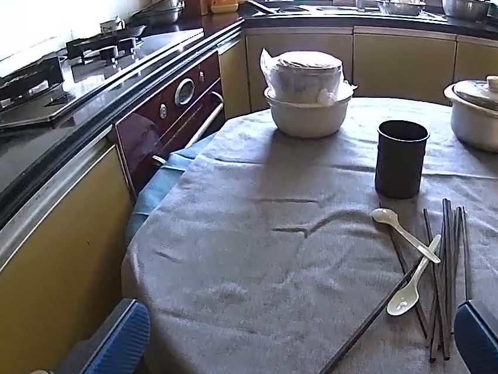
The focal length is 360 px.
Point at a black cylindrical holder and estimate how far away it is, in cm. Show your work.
Position in the image: (401, 159)
Endpoints: (377, 157), (423, 161)
Apparent span = sqrt((423 - 377)**2 + (161 - 157)**2) = 46 px
Physical span ~ 7.0 cm
Depth = focal length * physical span / apparent span = 360 * 7.0 / 46 = 54.8 cm
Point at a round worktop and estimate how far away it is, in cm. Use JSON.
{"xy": [241, 267], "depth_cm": 44.1}
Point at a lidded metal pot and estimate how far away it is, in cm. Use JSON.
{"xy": [491, 116], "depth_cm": 62.0}
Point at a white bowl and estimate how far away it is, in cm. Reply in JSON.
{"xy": [306, 113], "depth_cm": 67.8}
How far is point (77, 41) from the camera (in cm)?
82.8
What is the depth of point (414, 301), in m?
0.370
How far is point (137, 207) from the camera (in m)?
0.545
